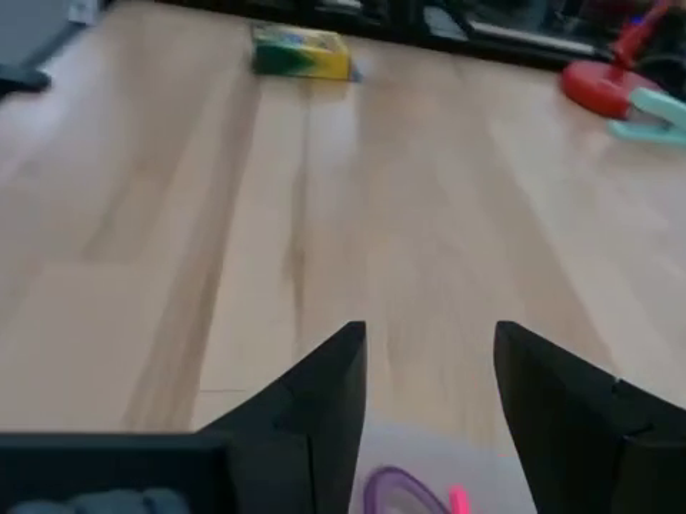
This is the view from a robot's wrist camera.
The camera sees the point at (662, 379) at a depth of 0.262 m.
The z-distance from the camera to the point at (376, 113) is 0.463 m.
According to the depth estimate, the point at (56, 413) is 0.206 m from the camera.
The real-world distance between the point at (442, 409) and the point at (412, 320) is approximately 0.057 m.
